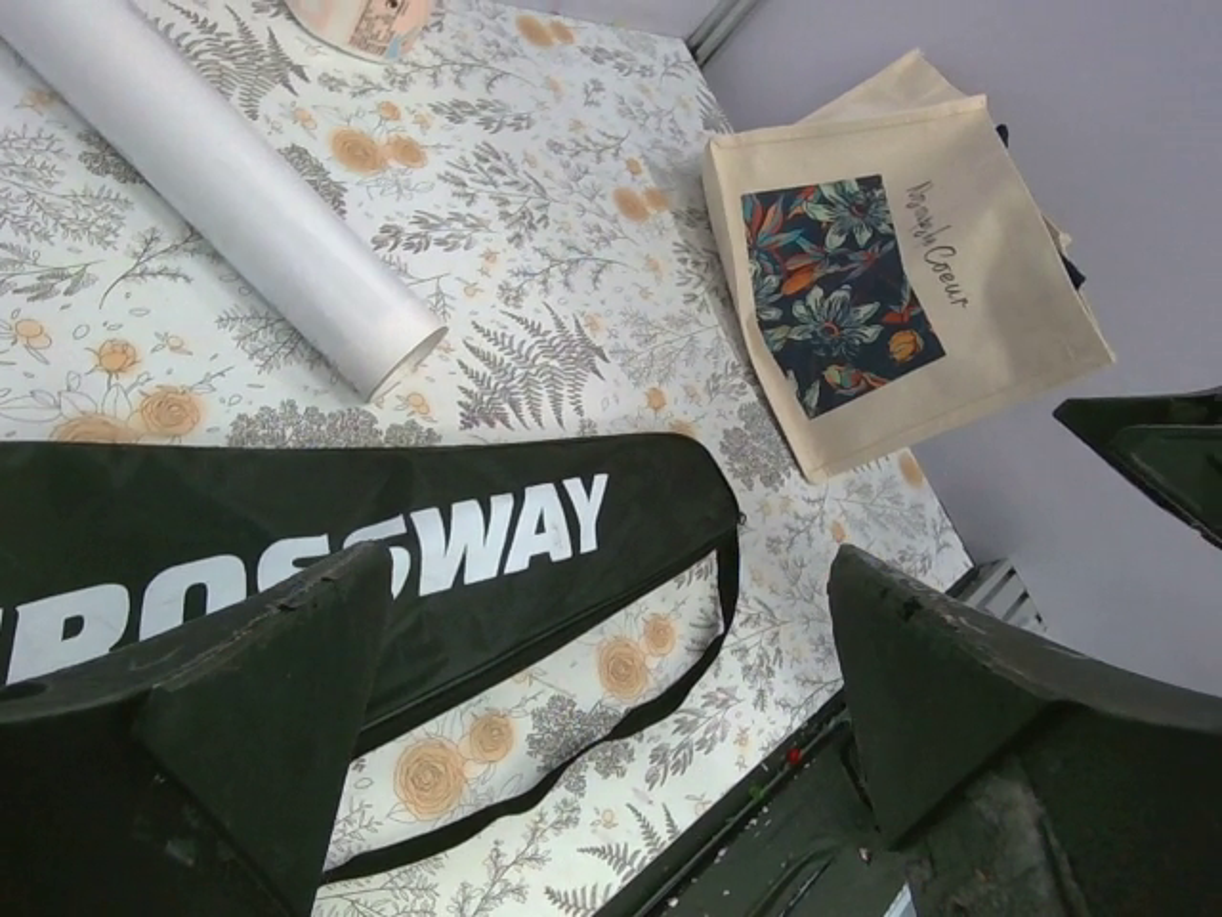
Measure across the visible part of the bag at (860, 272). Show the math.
Physical span ≈ 25.3 cm
Opposite edges: (740, 320), (1034, 203)
Span in pixels = sqrt((1034 - 740)^2 + (320 - 203)^2) = 316 px
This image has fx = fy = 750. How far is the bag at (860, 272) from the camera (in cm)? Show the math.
Depth = focal length * physical span / span in pixels = 750 * 25.3 / 316 = 60.0 cm
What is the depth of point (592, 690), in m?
0.477
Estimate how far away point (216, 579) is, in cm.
34.0
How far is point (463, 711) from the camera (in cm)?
42.2
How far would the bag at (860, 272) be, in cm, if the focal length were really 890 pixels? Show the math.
Depth = focal length * physical span / span in pixels = 890 * 25.3 / 316 = 71.3 cm
